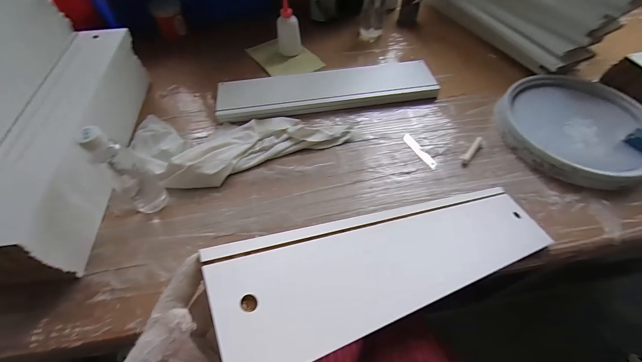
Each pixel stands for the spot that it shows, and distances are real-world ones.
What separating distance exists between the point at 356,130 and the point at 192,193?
36.1 cm

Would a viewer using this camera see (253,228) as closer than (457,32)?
Yes

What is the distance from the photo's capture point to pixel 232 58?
825 millimetres

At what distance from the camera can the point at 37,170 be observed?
0.405 m

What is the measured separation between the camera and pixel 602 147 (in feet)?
2.008

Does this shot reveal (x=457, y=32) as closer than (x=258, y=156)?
No

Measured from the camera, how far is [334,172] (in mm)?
575

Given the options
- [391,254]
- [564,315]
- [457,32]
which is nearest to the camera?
[391,254]

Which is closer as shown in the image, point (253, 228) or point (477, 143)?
point (253, 228)

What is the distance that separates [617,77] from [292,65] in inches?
32.38

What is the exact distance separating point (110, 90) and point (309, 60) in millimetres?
487

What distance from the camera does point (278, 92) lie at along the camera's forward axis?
729 mm

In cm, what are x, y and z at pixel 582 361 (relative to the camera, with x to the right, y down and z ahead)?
(100.1, 69.0, 111.0)

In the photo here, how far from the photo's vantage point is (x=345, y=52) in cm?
84.5

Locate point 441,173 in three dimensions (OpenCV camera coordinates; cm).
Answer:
(23.9, -1.6, 57.4)

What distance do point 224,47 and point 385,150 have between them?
0.567m

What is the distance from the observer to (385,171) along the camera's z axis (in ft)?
1.890

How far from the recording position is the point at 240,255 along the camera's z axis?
273mm

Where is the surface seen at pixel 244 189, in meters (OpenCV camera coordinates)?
(-0.150, 0.016, 0.557)

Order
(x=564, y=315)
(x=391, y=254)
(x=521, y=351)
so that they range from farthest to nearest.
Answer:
(x=521, y=351) > (x=564, y=315) > (x=391, y=254)

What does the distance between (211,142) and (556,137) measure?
29.51 inches

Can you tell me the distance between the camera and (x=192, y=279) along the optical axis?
0.843 feet

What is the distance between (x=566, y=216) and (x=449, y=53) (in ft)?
1.956
